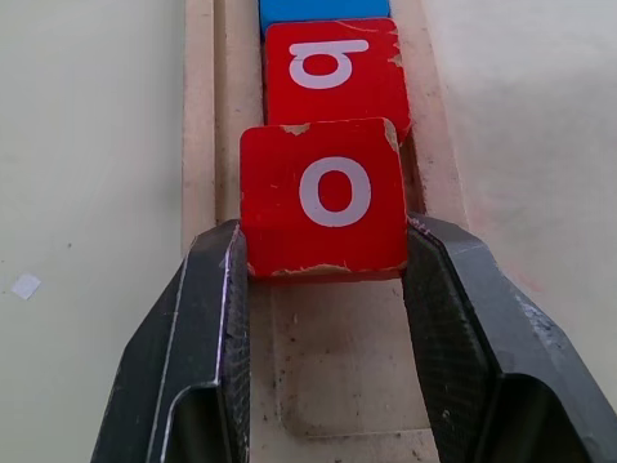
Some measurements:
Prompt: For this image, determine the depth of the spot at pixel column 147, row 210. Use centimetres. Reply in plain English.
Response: The spot at pixel column 147, row 210 is at a depth of 10.9 centimetres.

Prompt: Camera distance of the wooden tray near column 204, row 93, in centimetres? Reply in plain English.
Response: Measured from the camera, the wooden tray near column 204, row 93 is 11.5 centimetres away.

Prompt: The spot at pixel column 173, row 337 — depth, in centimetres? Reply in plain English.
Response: The depth of the spot at pixel column 173, row 337 is 6.4 centimetres.

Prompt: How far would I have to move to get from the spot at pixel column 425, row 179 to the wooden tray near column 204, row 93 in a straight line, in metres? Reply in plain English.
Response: Between the spot at pixel column 425, row 179 and the wooden tray near column 204, row 93, the distance is 0.053 metres.

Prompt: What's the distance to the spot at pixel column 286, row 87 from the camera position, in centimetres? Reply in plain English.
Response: Along the camera's viewing axis, the spot at pixel column 286, row 87 is 10.8 centimetres out.

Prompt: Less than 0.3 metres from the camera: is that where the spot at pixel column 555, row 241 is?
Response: yes

